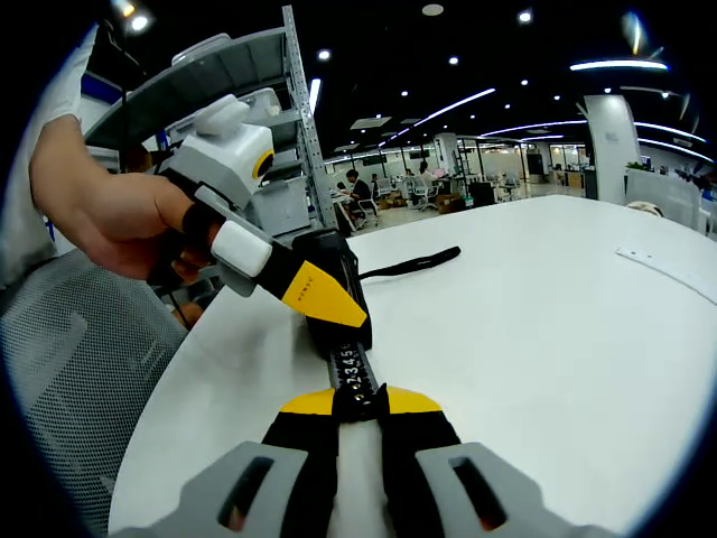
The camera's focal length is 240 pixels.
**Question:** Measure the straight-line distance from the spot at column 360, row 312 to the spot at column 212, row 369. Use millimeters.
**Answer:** Approx. 151 millimeters.

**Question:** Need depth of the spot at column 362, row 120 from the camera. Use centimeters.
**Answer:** Approx. 460.5 centimeters.

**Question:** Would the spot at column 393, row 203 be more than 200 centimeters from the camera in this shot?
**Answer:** Yes.

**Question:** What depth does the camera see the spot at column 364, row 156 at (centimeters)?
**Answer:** Approx. 549.9 centimeters.

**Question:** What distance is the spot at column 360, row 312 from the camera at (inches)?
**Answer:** Approx. 5.8 inches.

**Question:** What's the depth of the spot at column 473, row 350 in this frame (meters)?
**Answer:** Approx. 0.138 meters.

